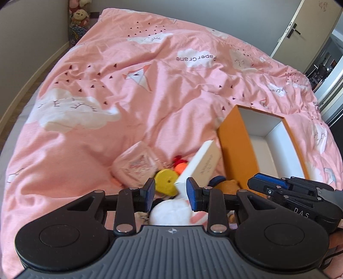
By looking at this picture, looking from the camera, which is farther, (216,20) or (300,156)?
(216,20)

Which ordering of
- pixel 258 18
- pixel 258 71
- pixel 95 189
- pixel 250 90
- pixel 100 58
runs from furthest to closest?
pixel 258 18 → pixel 258 71 → pixel 250 90 → pixel 100 58 → pixel 95 189

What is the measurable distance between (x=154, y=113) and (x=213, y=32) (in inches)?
33.02

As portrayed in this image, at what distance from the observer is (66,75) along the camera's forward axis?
1.190 ft

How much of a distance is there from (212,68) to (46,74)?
4.813 ft

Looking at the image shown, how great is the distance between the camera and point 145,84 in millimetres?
434

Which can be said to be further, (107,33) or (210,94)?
(107,33)

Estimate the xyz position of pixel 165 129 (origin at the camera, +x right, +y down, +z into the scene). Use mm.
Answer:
(-15, -37, 382)

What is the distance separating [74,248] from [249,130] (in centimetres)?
50.3

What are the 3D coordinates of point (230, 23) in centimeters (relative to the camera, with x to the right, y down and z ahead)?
(62.5, -130.7, 129.1)

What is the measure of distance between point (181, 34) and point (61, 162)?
2.178 ft

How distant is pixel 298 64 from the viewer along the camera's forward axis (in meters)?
1.433

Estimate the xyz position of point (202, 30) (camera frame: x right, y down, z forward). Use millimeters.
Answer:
(184, -703, 803)

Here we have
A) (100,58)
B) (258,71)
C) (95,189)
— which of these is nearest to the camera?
(95,189)

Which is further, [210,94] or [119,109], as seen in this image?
[210,94]

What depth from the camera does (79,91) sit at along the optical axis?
0.360 meters

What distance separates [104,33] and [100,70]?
0.354 m

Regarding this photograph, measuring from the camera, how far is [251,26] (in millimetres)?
1257

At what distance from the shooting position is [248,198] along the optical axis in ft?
0.281

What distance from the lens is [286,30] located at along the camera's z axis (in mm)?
1122

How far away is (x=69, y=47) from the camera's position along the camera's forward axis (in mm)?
1326

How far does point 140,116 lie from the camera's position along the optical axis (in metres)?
0.387

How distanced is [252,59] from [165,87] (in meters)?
0.693
